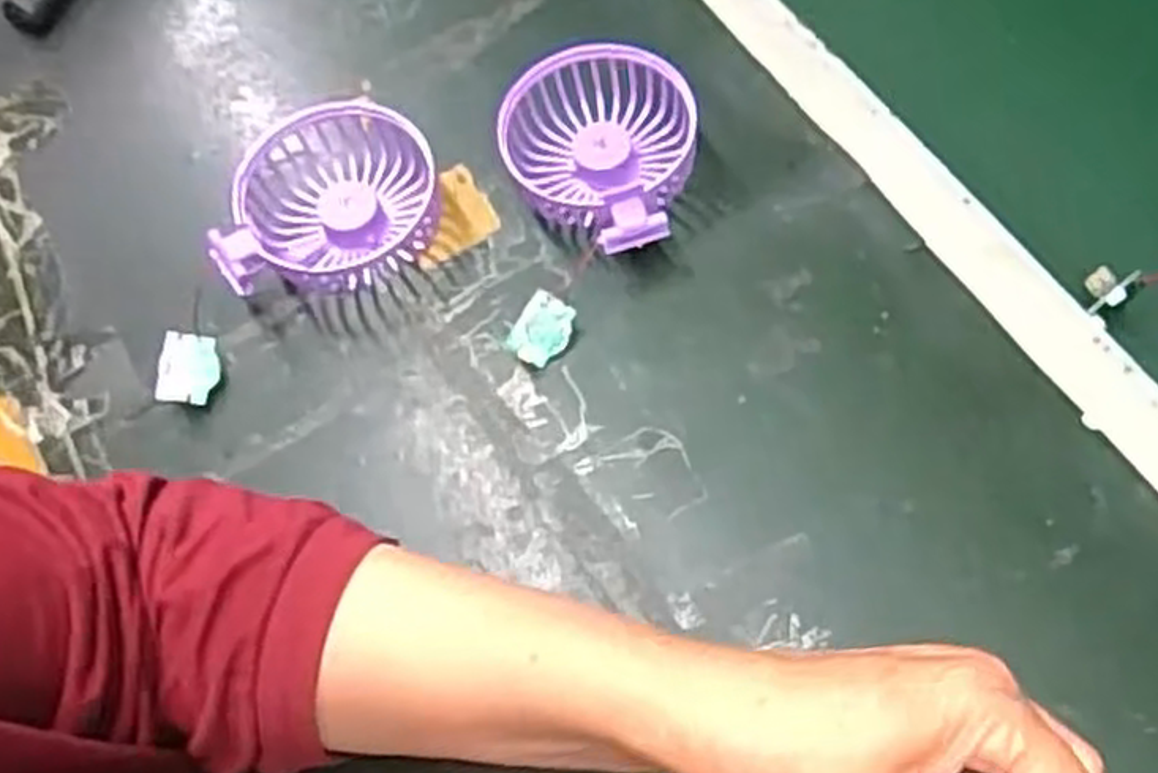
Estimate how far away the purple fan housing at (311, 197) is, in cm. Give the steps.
Opposite edges: (212, 231), (433, 229)
Actual size ≈ 10.4 cm
Size in the image = √((433 − 212)² + (231 − 229)²) = 221 px
Focal length ≈ 1100 px
Distance from the camera = focal length × actual size / size in the image = 1100 × 10.4 / 221 = 51.8 cm
